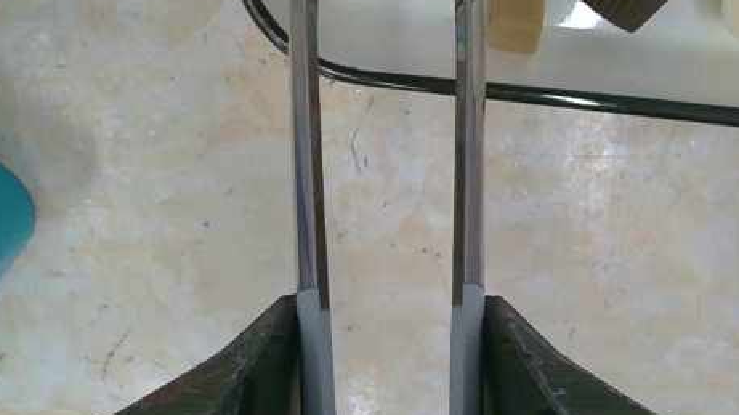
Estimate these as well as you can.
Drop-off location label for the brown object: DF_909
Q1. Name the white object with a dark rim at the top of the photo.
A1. A tray

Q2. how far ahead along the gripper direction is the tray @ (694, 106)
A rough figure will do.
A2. 9 centimetres from the fingertips.

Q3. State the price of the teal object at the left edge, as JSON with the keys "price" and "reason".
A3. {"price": null, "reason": "The price can't be told from the photo."}

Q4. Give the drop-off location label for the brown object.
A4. DF_909

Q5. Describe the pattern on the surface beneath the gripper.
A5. Mottled, marble-like, with dark specks

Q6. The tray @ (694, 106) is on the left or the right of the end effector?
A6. I'm going with right.

